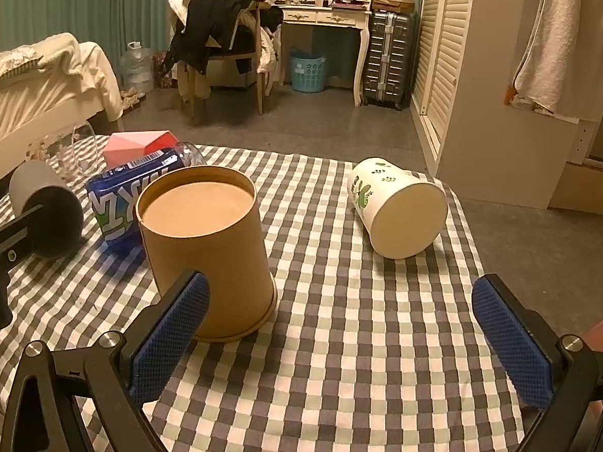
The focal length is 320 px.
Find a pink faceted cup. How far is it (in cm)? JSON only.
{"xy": [137, 145], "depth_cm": 27.7}
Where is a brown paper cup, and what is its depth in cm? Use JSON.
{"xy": [209, 248], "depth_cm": 14.9}
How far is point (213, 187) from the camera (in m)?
0.192
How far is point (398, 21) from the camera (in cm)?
201.5
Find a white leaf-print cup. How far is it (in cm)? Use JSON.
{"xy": [396, 207], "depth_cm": 24.2}
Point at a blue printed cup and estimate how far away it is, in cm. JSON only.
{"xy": [127, 197], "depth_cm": 20.8}
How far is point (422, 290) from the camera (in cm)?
23.7
